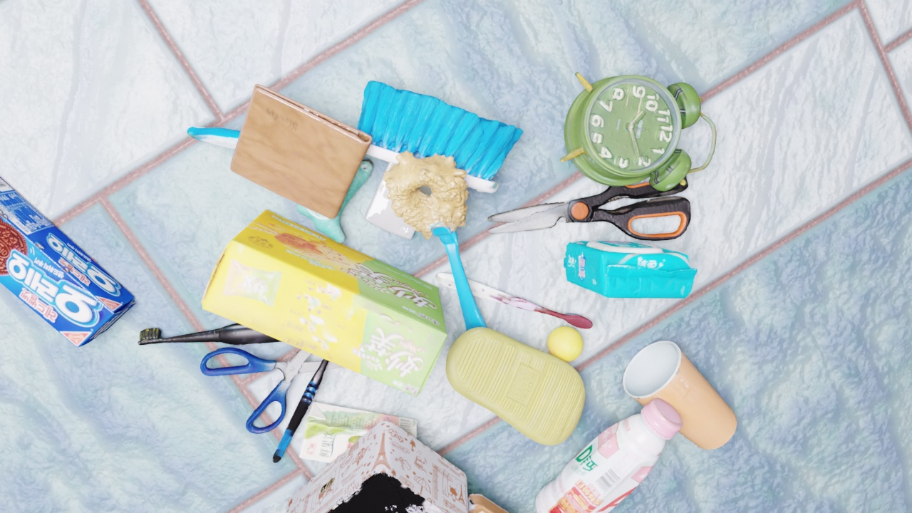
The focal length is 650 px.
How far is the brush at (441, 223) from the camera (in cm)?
66.8
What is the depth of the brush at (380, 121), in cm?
64.3
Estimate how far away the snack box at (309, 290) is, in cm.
63.7
